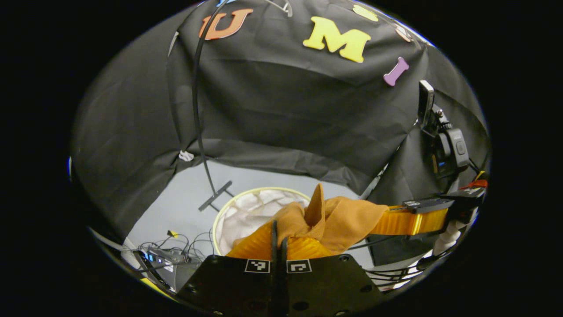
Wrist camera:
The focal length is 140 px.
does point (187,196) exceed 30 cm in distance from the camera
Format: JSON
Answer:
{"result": true}
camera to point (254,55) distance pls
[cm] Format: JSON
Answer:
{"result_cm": 49.0}
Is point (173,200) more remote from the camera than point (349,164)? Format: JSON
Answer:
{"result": false}
